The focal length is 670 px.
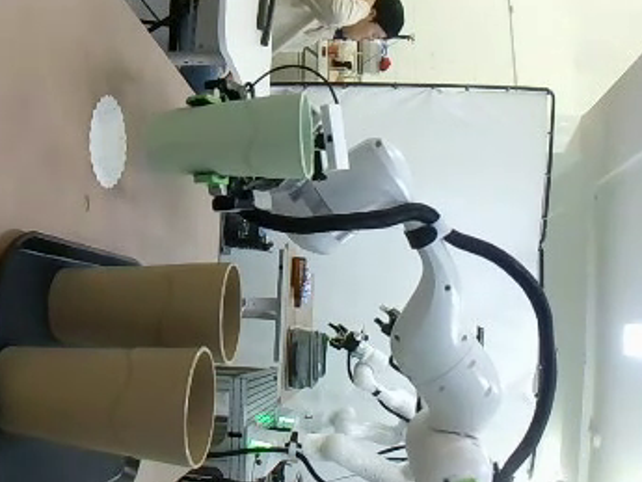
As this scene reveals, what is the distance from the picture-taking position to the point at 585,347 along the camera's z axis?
14.372ft

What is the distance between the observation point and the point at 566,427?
4373 millimetres

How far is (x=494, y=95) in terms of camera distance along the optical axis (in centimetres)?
349.2

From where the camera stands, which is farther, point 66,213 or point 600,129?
point 600,129

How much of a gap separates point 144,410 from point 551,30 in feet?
13.75

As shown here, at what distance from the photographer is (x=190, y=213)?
105.4 cm

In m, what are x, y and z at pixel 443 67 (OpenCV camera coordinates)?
(0.789, -1.098, 4.162)

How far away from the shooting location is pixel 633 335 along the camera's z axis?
387.1 cm

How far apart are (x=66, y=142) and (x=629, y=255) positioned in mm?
4074

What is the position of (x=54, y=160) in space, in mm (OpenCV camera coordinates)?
(-231, -71, 555)

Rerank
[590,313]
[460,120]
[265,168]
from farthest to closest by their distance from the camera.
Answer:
[590,313], [460,120], [265,168]

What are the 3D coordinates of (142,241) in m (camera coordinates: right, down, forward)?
(-0.219, 0.000, 0.808)

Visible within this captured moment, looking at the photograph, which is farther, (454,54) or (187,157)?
(454,54)

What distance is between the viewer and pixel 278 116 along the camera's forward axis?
0.64m

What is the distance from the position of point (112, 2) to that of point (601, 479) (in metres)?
4.37

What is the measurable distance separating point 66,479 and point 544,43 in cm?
411.5

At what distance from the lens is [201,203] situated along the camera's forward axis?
1.13 metres

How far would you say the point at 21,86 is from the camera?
488mm

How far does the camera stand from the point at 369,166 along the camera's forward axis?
808 mm

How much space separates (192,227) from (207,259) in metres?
0.14

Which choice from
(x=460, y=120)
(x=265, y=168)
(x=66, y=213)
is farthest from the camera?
(x=460, y=120)

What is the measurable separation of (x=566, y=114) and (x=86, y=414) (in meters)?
4.17
